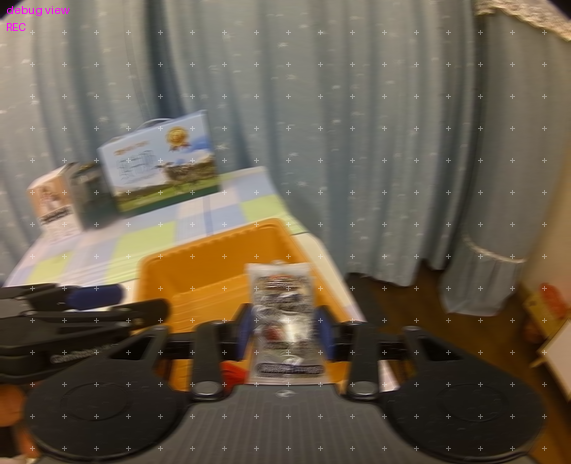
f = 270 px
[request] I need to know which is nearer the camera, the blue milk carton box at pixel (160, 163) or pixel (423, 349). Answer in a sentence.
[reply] Looking at the blue milk carton box at pixel (160, 163) and pixel (423, 349), the camera sits closer to pixel (423, 349).
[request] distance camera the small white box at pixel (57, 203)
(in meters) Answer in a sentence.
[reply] The scene depth at the small white box at pixel (57, 203) is 0.515 m.
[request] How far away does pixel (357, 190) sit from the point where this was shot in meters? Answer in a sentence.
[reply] Measured from the camera, pixel (357, 190) is 1.070 m away.
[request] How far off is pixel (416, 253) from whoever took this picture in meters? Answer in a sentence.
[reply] From the look of it, pixel (416, 253) is 1.148 m from the camera.
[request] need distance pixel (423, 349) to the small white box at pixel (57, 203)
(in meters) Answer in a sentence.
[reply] A straight line from pixel (423, 349) to the small white box at pixel (57, 203) would be 0.802 m long.
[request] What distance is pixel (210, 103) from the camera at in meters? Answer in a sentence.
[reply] The depth of pixel (210, 103) is 0.694 m.
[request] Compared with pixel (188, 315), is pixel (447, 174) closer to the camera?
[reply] no
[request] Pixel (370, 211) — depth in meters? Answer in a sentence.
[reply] In camera coordinates, pixel (370, 211) has a depth of 1.133 m.
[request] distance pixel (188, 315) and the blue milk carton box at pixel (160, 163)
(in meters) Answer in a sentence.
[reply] Taking depth into account, pixel (188, 315) and the blue milk carton box at pixel (160, 163) are 0.404 m apart.
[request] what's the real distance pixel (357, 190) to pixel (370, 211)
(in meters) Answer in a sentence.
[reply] The distance separating pixel (357, 190) and pixel (370, 211) is roughly 0.125 m.
